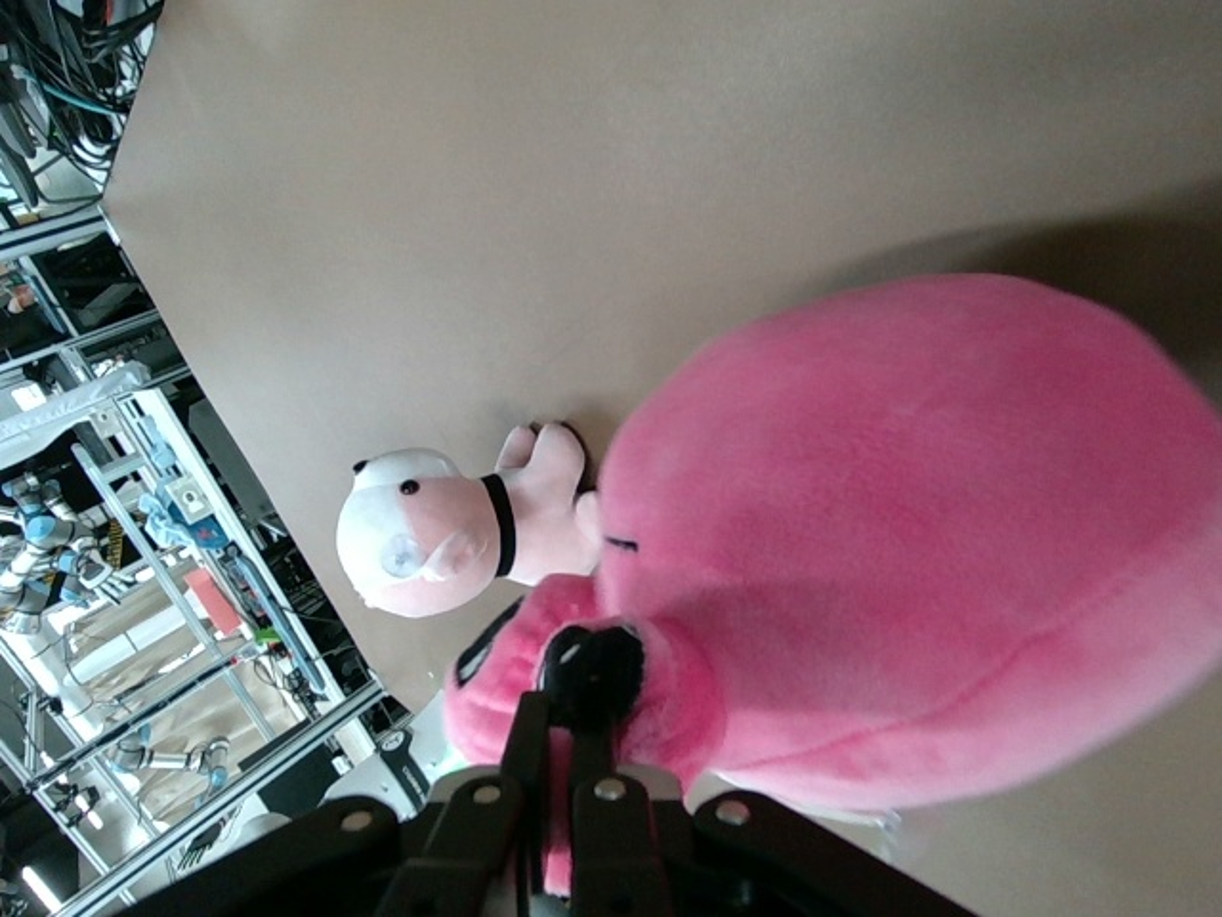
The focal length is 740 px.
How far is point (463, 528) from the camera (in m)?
0.461
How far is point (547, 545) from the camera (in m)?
0.512
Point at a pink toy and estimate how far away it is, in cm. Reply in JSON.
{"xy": [909, 568], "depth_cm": 16.7}
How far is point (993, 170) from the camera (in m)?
0.245
